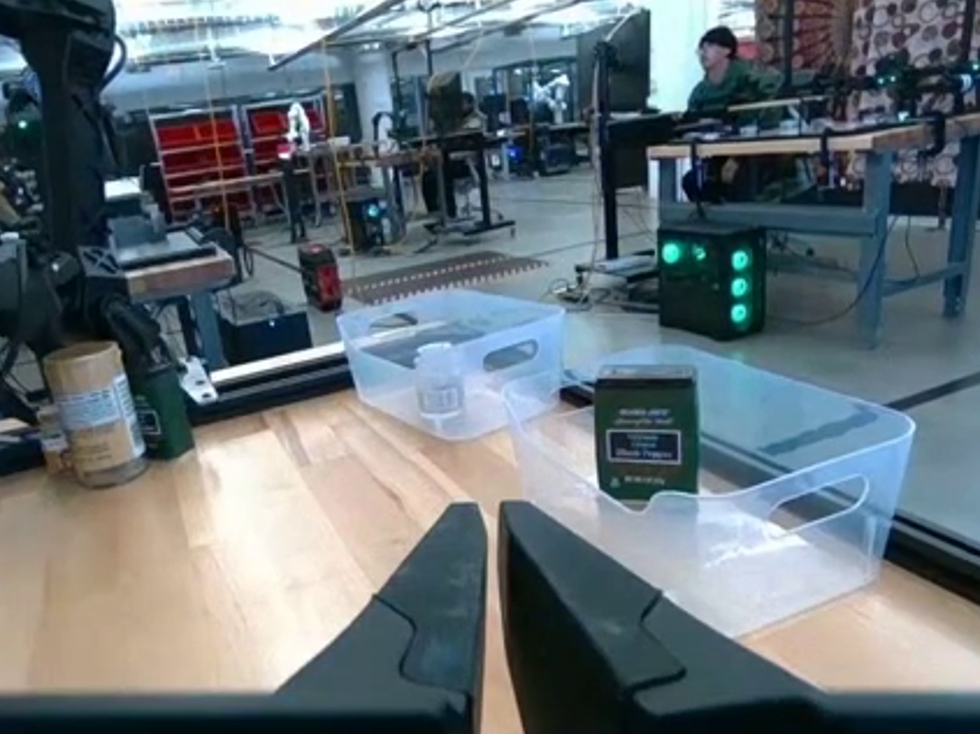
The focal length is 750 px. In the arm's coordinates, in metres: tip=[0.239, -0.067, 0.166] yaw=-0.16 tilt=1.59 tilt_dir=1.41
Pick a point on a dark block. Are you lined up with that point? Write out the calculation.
Dark block: pixel (646, 433)
Spot straight below the gripper: below the picture
Error right in the picture: about 0.119 m
Error up in the picture: about 0.328 m
Picture right, in the arm's axes = (cos(yaw), sin(yaw)) = (cos(-0.16), sin(-0.16)) = (0.987, -0.159)
Picture up, in the arm's axes = (-sin(yaw), cos(yaw)) = (0.159, 0.987)
Move = error right * picture right + error up * picture up = 0.119 * (0.987, -0.159) + 0.328 * (0.159, 0.987) = (0.170, 0.305) m
New position = tip + move = (0.239, -0.067) + (0.170, 0.305) = (0.409, 0.238) m
Distance to move = sqrt(0.170^2 + 0.305^2) = 0.349 m
Lined up (within 0.02 m)? 0.349 >= 0.02, so no
